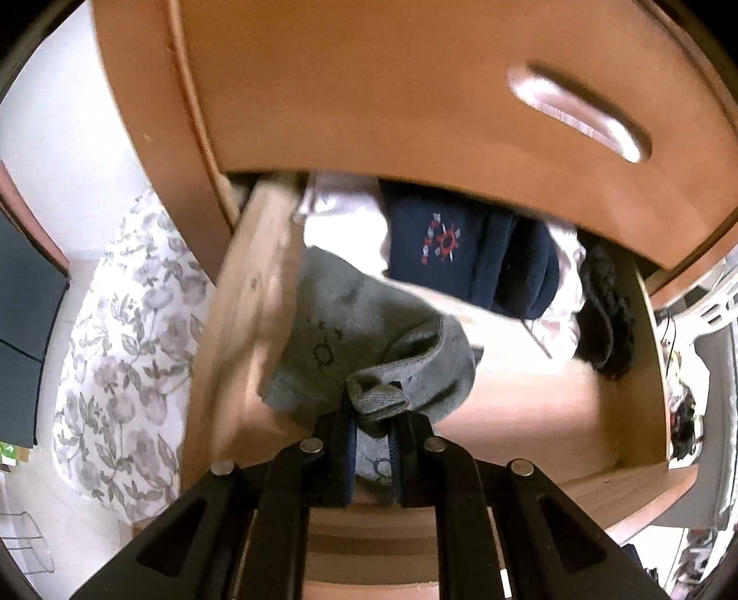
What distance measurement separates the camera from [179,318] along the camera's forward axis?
0.40m

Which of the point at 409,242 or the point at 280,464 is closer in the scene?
the point at 280,464

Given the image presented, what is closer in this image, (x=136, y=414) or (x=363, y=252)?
(x=363, y=252)

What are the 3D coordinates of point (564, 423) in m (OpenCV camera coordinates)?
(0.157, 0.096, 0.173)

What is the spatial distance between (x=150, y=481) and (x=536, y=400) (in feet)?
1.61

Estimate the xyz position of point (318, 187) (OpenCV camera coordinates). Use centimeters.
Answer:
(-4.3, -9.7, 23.0)

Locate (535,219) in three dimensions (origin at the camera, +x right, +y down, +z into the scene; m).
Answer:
(0.132, -0.066, 0.193)

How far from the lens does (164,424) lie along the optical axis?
1.020 ft

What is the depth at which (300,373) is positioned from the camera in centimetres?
16.0

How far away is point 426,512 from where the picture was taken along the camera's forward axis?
138 millimetres

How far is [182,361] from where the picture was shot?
370 mm

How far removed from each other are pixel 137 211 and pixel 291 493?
74.2 cm

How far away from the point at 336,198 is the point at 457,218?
0.324 feet

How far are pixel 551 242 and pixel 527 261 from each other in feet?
0.10

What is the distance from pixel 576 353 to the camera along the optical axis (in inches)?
7.92

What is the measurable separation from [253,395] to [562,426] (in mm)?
234

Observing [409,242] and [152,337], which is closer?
[409,242]

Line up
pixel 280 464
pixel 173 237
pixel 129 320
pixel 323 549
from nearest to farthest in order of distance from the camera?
pixel 280 464 → pixel 323 549 → pixel 129 320 → pixel 173 237

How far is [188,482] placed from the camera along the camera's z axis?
0.11 metres

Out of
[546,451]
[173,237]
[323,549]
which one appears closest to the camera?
[323,549]

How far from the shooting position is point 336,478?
6.5cm

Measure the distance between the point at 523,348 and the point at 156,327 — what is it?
1.688 feet

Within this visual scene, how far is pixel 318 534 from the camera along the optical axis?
0.13 m
